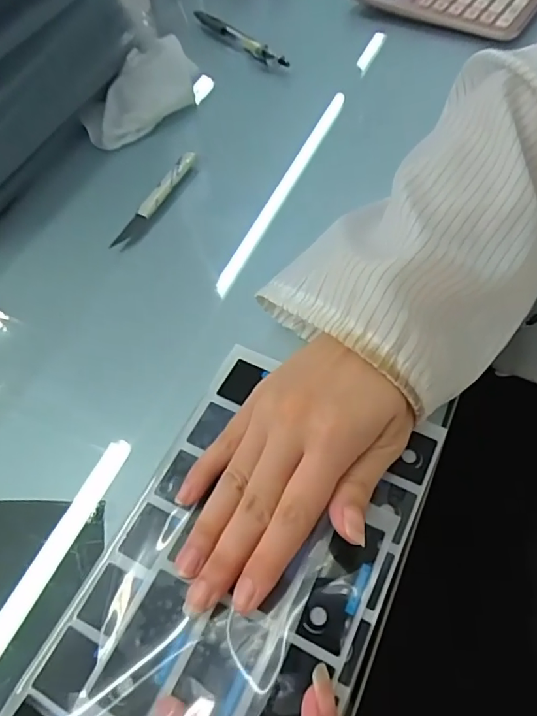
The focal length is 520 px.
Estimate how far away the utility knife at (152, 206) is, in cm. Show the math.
Edge pixels: (193, 152), (123, 242)
Real size across the view ≈ 8.8 cm
Size in the image = √((193 - 123)² + (242 - 152)²) = 114 px
Depth = focal length · real size / size in the image = 520 · 8.8 / 114 = 40.1 cm
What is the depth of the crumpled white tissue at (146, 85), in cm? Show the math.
Edge pixels: (84, 127), (190, 60)
Real size across the view ≈ 11.1 cm
Size in the image = √((190 - 84)² + (127 - 60)²) = 125 px
Depth = focal length · real size / size in the image = 520 · 11.1 / 125 = 46.2 cm
